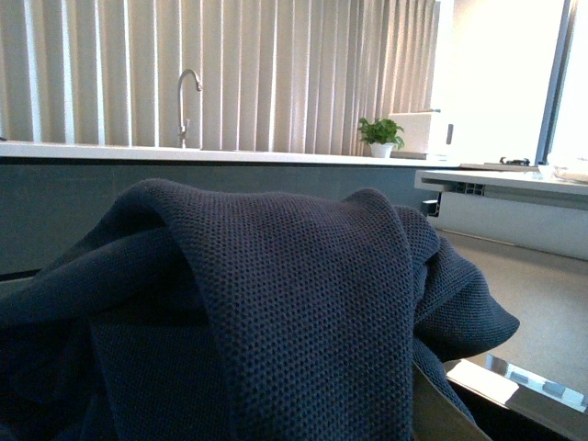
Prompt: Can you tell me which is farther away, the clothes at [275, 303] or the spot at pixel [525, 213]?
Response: the spot at pixel [525, 213]

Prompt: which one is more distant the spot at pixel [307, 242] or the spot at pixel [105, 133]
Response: the spot at pixel [105, 133]

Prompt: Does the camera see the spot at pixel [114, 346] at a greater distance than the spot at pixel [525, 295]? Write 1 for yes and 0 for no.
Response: 0

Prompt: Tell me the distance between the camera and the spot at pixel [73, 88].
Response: 147.3 cm

